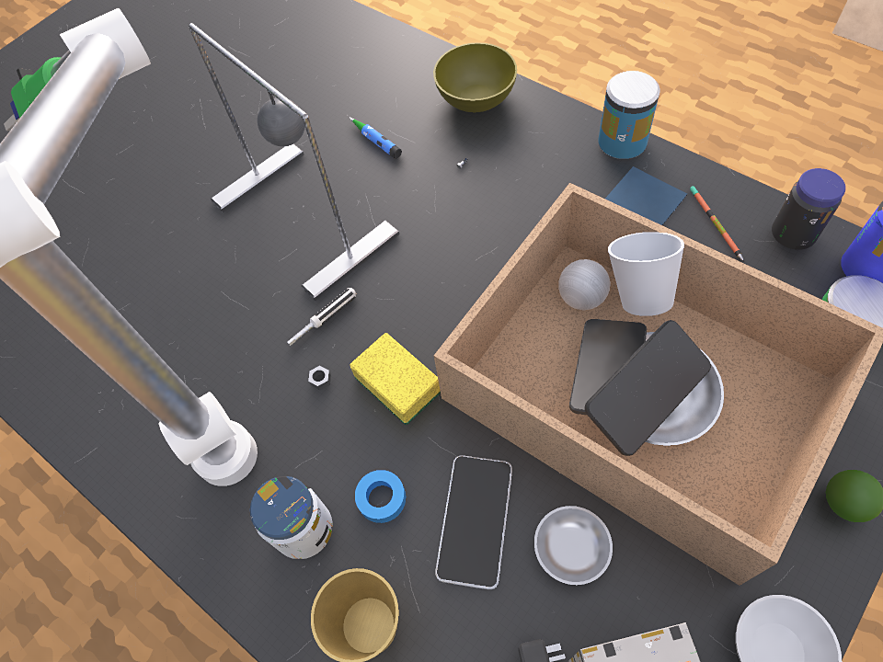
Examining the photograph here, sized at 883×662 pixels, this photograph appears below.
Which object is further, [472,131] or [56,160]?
[472,131]

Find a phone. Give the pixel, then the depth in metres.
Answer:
[647, 388], 0.780 metres

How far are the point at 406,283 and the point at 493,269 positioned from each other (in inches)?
4.92

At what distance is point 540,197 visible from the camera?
1048 mm

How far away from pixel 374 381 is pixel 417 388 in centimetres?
5.5

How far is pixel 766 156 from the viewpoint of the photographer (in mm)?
2101

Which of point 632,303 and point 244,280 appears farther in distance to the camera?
point 244,280

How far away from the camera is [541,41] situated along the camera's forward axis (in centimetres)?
242.5

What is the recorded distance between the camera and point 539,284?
3.179 feet

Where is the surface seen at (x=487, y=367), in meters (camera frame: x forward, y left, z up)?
(0.913, -0.059, -0.047)

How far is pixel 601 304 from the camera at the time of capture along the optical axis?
94.6cm

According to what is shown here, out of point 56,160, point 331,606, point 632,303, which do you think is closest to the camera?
point 56,160

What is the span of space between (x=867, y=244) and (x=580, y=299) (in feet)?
1.190

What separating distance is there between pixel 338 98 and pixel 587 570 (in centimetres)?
84.4

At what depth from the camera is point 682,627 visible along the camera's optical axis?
1.968 ft

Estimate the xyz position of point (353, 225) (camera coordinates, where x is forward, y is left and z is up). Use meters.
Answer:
(1.048, 0.131, 0.157)

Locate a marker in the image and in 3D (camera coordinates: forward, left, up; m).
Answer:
(378, 139), at (1.108, 0.100, 0.303)

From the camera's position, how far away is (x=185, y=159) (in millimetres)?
1142

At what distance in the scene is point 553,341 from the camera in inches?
36.38
